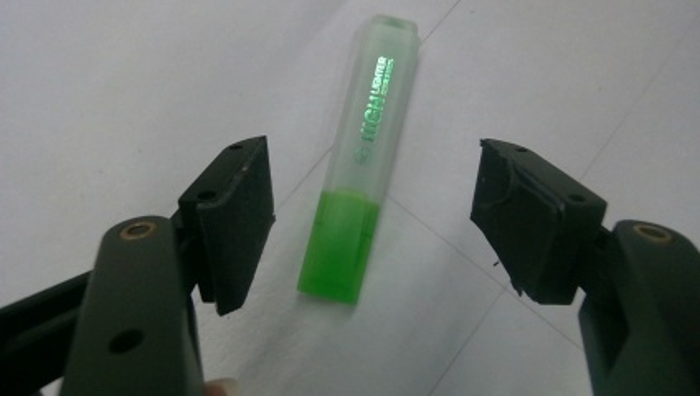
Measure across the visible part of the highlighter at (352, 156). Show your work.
True span ≈ 2.6 cm
Edges: (331, 151), (392, 166)
Span in the image = √((392 - 331)² + (166 - 151)²) = 63 px
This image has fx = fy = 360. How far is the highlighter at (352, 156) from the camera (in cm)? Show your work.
Distance from the camera = focal length · true span / span in the image = 360 · 2.6 / 63 = 14.9 cm
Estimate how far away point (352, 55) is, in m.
0.16
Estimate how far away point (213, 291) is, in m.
0.08
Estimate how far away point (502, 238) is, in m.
0.10
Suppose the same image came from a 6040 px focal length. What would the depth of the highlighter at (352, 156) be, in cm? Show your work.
Distance from the camera = focal length · true span / span in the image = 6040 · 2.6 / 63 = 249.3 cm
